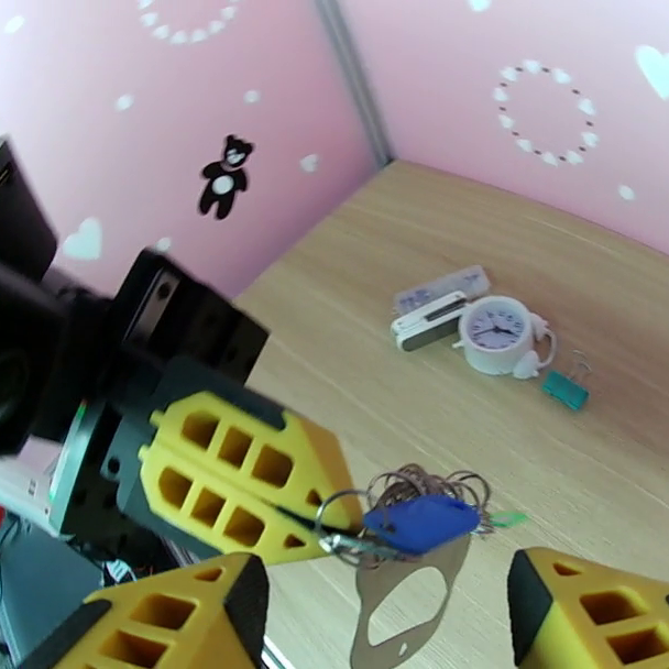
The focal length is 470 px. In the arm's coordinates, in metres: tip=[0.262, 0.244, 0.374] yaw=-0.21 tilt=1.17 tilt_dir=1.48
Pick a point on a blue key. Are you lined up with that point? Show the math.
Blue key: pixel (420, 522)
Where the gripper would land if lowered straight down: (488, 633)
Gap right in the picture ≈ 0.002 m
Gap up in the picture ≈ 0.020 m
Picture right, in the arm's axes = (cos(yaw), sin(yaw)) = (cos(-0.21), sin(-0.21)) = (0.978, -0.208)
Picture up, in the arm's axes = (-sin(yaw), cos(yaw)) = (0.208, 0.978)
Move = gap right · picture right + gap up · picture up = 0.002 · (0.978, -0.208) + 0.020 · (0.208, 0.978) = (0.006, 0.019) m
New position = tip + move = (0.262, 0.244) + (0.006, 0.019) = (0.268, 0.263) m
Distance to move = √(0.006² + 0.019²) = 0.01992 m
Lined up (within 0.02 m)? 0.01992 < 0.02, so yes
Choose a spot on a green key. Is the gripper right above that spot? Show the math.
Green key: pixel (506, 516)
Where the gripper would land if lowered straight down: (488, 633)
Gap right in the picture ≈ 0.027 m
Gap up in the picture ≈ 0.120 m
Picture right, in the arm's axes = (cos(yaw), sin(yaw)) = (cos(-0.21), sin(-0.21)) = (0.978, -0.208)
Picture up, in the arm's axes = (-sin(yaw), cos(yaw)) = (0.208, 0.978)
Move = gap right · picture right + gap up · picture up = 0.027 · (0.978, -0.208) + 0.120 · (0.208, 0.978) = (0.051, 0.112) m
New position = tip + move = (0.262, 0.244) + (0.051, 0.112) = (0.313, 0.356) m
Distance to move = √(0.051² + 0.112²) = 0.123 m
Lined up (within 0.02 m)? 0.123 ≥ 0.02, so no
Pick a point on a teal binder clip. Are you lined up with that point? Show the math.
Teal binder clip: pixel (563, 390)
Where the gripper would land if lowered straight down: (488, 633)
Gap right in the picture ≈ 0.108 m
Gap up in the picture ≈ 0.245 m
Picture right, in the arm's axes = (cos(yaw), sin(yaw)) = (cos(-0.21), sin(-0.21)) = (0.978, -0.208)
Picture up, in the arm's axes = (-sin(yaw), cos(yaw)) = (0.208, 0.978)
Move = gap right · picture right + gap up · picture up = 0.108 · (0.978, -0.208) + 0.245 · (0.208, 0.978) = (0.157, 0.217) m
New position = tip + move = (0.262, 0.244) + (0.157, 0.217) = (0.419, 0.461) m
Distance to move = √(0.157² + 0.217²) = 0.268 m
Lined up (within 0.02 m)? 0.268 ≥ 0.02, so no
